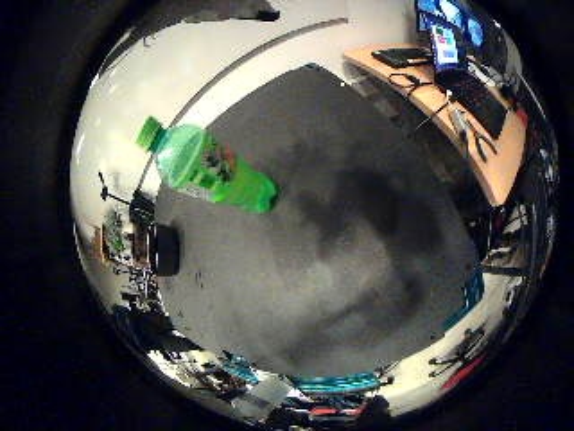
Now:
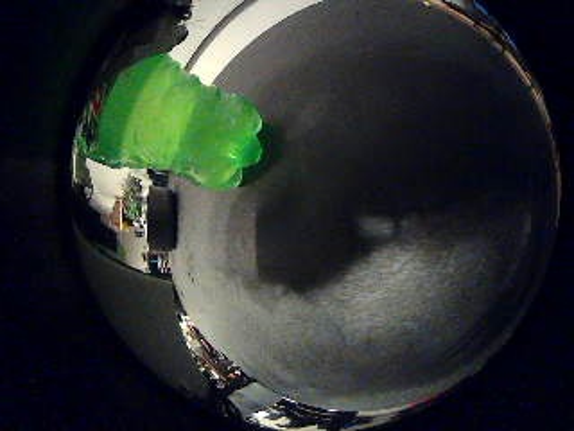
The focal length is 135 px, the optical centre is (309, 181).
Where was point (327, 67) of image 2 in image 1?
[272, 165]
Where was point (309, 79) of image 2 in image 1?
[265, 171]
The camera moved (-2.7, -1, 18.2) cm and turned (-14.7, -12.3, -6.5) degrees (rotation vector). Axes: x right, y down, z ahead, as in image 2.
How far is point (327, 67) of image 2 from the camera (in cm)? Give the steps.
Same point in image 1: (272, 165)
Lens distortion: too large to triangulate
Depth ≈ 10.0 cm
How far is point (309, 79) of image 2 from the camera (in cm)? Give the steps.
Same point in image 1: (265, 171)
Lens distortion: too large to triangulate
Depth ≈ 10.7 cm
